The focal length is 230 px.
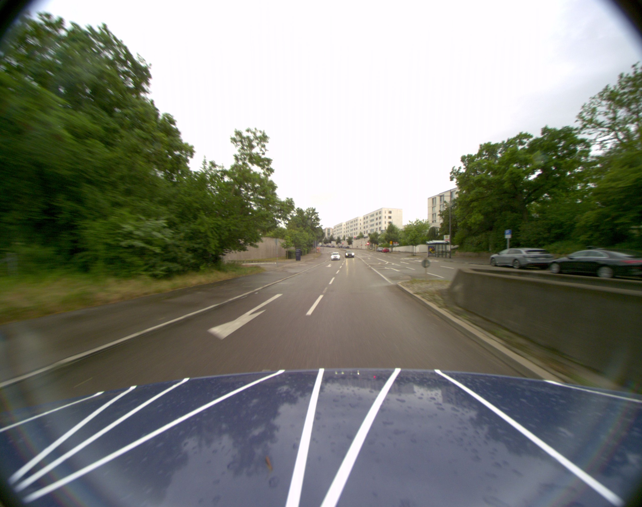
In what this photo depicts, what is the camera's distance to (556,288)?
4.48 meters

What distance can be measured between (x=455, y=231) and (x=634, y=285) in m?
45.0

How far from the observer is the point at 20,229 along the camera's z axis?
8.21 metres

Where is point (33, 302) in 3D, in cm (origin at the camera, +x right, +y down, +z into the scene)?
(-751, 122, 587)

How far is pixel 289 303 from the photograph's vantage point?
26.4 feet

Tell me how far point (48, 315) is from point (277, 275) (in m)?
12.7

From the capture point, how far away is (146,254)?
9455mm

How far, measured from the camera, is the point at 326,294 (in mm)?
9451

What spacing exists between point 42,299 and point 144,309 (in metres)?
2.37

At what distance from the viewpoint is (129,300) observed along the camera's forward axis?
7860mm

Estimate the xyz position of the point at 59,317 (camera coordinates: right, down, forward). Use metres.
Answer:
(-6.90, 1.61, 5.92)

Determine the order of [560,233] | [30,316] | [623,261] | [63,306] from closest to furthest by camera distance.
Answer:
[30,316] < [63,306] < [623,261] < [560,233]

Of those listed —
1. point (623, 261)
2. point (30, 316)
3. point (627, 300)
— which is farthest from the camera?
point (623, 261)

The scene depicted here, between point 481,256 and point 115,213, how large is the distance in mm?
40809

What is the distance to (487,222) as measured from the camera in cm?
3471

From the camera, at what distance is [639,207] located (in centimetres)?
1478

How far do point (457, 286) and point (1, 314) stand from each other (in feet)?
37.1

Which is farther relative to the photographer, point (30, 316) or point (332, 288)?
point (332, 288)

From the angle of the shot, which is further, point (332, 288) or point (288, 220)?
point (288, 220)

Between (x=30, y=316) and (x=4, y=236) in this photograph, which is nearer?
(x=30, y=316)

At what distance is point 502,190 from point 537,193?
14.9 feet

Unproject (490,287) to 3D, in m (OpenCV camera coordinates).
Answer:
(3.22, 0.59, 4.32)

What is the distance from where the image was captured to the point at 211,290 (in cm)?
1058
